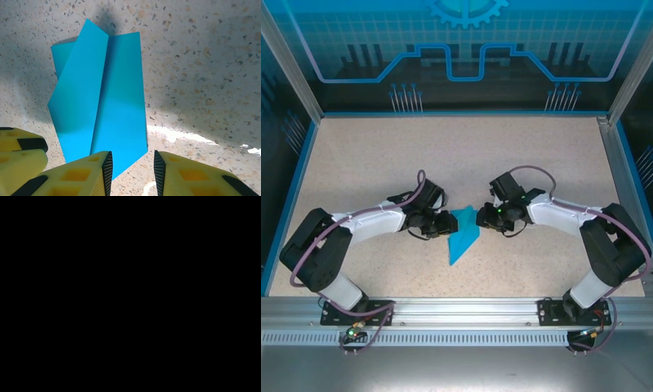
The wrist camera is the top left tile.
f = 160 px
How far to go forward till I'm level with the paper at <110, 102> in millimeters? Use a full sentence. Moving straight along its axis, the tool tip reaches the level of the paper at <110, 102> after 52 mm.
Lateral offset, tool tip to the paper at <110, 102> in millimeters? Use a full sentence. The left-right offset of the paper at <110, 102> with respect to the end effector is 19 mm to the left.
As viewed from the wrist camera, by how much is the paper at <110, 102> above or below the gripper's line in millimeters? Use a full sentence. In the tool frame, the up-or-down offset from the tool line to the paper at <110, 102> is 10 mm up.
